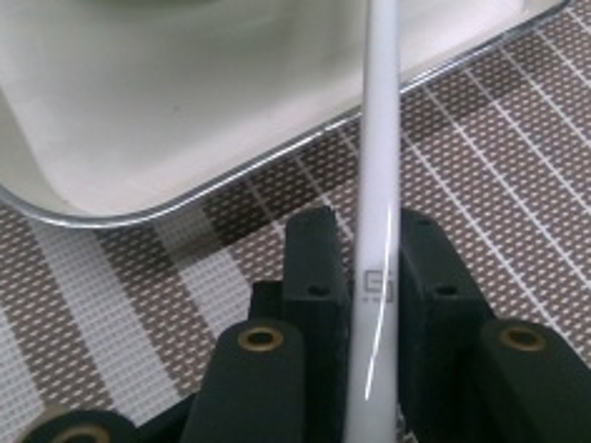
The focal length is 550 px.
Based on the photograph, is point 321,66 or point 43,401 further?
point 321,66

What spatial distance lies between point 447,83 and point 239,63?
53mm

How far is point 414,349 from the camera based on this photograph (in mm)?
77

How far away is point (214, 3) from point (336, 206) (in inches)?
2.50

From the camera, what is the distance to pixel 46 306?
111mm

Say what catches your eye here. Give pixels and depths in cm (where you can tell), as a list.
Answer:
- slim white plastic utensil handle (381, 148)
- white square tray (146, 158): 12.2 cm

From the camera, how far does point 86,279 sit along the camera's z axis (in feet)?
0.374

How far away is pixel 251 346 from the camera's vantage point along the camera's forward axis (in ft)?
0.230

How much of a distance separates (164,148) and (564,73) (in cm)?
10.4

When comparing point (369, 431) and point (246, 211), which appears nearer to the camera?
point (369, 431)

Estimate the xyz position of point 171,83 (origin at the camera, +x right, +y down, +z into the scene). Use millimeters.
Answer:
(-30, -33, 130)

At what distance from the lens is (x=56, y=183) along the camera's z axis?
0.119m

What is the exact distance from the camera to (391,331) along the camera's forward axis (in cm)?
8.1

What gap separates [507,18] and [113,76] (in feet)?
0.334

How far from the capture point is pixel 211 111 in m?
0.128

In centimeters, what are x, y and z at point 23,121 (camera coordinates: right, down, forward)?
(-6.2, -2.3, 12.5)

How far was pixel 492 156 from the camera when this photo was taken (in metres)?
0.130

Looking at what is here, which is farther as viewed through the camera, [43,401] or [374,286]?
[43,401]
